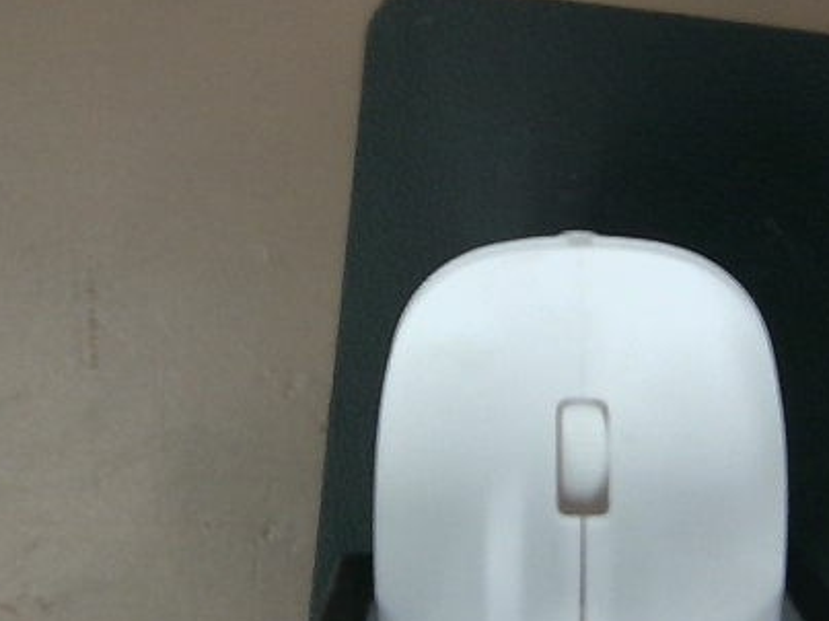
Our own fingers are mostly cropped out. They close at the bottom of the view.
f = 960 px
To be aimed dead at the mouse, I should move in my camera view up.
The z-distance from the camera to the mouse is 136 mm.
